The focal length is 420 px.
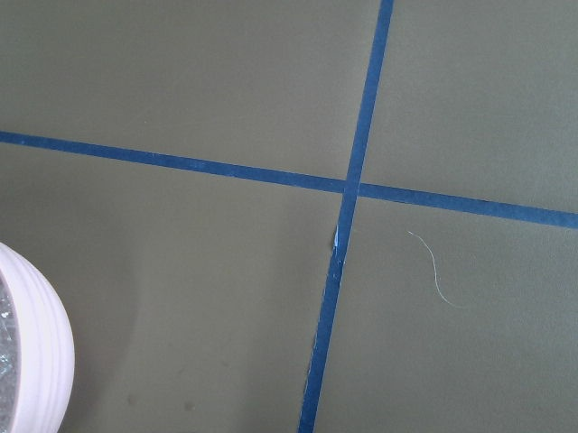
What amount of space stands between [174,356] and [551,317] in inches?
9.97

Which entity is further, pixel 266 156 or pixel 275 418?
pixel 266 156

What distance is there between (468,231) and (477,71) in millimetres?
120

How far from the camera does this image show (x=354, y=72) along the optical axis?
1.063 feet

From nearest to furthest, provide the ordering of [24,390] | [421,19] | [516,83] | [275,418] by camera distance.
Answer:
[24,390]
[275,418]
[516,83]
[421,19]

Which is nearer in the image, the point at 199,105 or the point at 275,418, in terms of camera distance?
the point at 275,418

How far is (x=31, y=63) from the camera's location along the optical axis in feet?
1.26

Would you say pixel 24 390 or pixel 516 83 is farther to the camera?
pixel 516 83

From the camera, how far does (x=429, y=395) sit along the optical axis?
265mm

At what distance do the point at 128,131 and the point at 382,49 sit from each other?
21.6 cm

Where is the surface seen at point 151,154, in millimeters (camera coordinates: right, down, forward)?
(-113, -49, 339)

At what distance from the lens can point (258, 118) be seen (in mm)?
330

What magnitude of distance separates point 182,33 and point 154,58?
32 millimetres

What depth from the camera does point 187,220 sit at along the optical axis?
321mm

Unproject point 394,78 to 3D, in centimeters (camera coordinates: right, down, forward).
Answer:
(7.9, -10.4, 31.7)

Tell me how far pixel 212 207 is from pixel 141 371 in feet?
0.42

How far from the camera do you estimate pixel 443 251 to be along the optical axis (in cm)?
28.3

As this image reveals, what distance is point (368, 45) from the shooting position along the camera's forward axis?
327 mm

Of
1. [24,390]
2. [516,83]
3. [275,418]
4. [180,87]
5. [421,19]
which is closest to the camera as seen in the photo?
[24,390]

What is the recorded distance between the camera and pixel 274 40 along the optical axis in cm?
34.3

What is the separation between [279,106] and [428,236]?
15.0 cm

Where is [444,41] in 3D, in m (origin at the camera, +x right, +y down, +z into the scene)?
(0.117, -0.132, 0.317)

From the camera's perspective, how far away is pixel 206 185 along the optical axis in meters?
0.33
